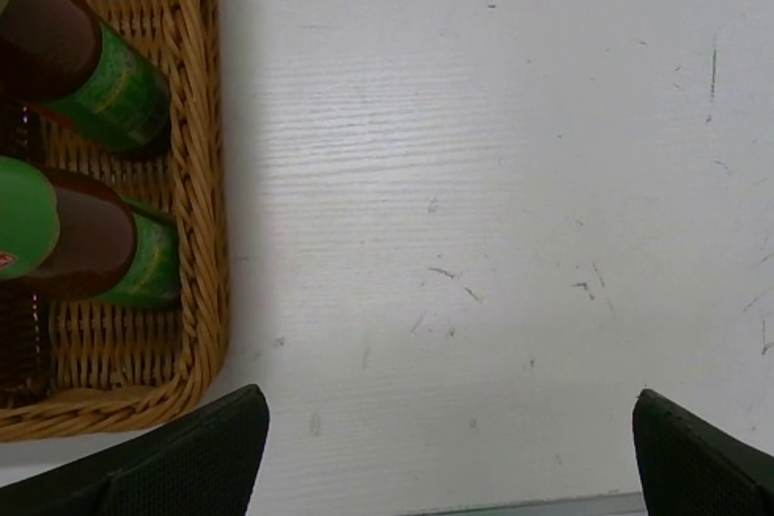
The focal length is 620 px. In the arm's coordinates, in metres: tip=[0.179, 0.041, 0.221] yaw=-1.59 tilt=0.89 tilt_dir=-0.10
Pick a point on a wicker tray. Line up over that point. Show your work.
Wicker tray: at (58, 368)
Where the gripper would land: (427, 360)
Gap right in the image ≈ -0.202 m
Gap up in the image ≈ -0.005 m
Image right, in the arm's axes = (cos(yaw), sin(yaw)) = (cos(-1.59), sin(-1.59)) = (-0.019, -1.000)
Image up, in the arm's axes = (-sin(yaw), cos(yaw)) = (1.000, -0.019)
Move = gap right × image right + gap up × image up = -0.202 × (-0.019, -1.000) + (-0.005) × (1.000, -0.019) = (-0.001, 0.202) m
New position = tip + move = (0.179, 0.041) + (-0.001, 0.202) = (0.178, 0.243) m
Length of the move = √((-0.001)² + 0.202²) = 0.202 m
Already lined up (within 0.02 m)? 0.202 ≥ 0.02, so no
